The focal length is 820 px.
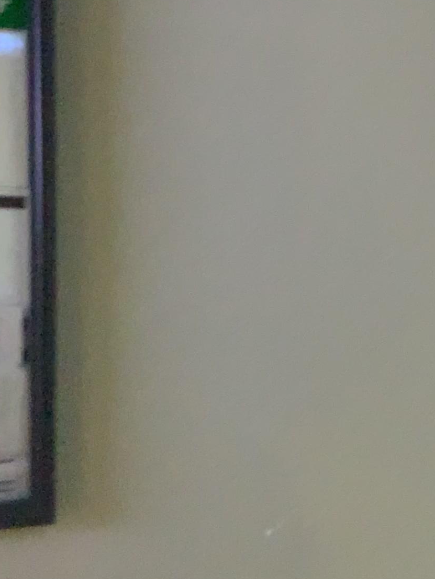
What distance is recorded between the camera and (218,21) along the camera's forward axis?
168 cm

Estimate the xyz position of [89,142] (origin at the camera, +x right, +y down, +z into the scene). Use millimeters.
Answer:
(-259, -299, 1665)

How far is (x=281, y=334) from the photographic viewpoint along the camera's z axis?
1.82 metres

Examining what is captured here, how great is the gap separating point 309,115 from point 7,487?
1.00 metres

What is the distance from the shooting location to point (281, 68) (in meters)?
1.73

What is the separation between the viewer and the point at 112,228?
170cm

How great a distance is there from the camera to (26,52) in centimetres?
160

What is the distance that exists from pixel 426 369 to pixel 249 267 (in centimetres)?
50

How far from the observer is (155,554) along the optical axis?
5.97 feet

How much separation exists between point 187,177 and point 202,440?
57 centimetres

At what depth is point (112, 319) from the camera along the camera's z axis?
172cm

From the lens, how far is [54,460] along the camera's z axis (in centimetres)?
174

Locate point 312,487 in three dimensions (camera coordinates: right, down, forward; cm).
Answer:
(22, 45, 188)

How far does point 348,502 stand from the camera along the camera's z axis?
1.91 meters

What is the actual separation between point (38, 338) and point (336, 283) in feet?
2.14

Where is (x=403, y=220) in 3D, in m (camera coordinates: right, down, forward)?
(0.42, -0.16, 1.84)
